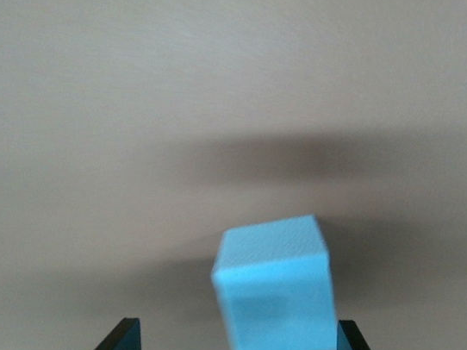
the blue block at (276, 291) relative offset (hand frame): right 18 millimeters; up 17 millimeters; forward 2 millimeters
